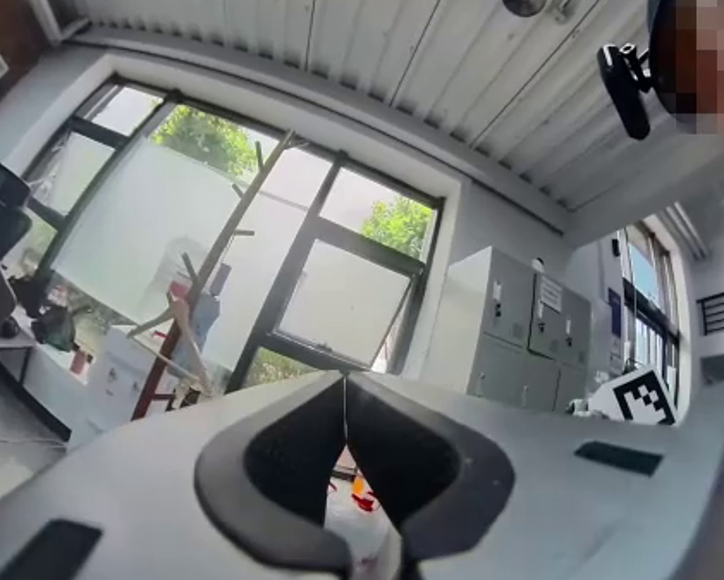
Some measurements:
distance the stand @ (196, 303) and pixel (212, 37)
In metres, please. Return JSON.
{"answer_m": 2.32}

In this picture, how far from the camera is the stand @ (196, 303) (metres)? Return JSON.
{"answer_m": 0.61}

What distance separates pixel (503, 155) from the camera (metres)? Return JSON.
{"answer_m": 1.82}

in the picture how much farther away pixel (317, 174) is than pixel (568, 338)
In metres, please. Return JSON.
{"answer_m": 0.61}

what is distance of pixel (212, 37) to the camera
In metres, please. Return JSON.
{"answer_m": 1.30}

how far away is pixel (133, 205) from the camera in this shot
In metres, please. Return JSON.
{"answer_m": 1.47}

